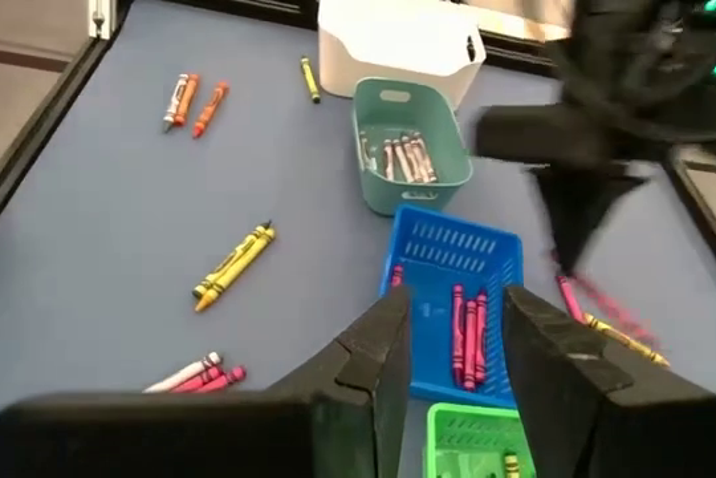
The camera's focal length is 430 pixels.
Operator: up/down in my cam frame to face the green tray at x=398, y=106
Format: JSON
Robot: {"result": "up"}
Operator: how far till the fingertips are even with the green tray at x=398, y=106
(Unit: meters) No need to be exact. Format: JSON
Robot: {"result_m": 0.42}
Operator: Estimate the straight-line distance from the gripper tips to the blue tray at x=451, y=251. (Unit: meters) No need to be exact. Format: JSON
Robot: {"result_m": 0.28}
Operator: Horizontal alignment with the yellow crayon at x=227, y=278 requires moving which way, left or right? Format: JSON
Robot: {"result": "left"}
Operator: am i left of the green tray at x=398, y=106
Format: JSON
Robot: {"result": false}
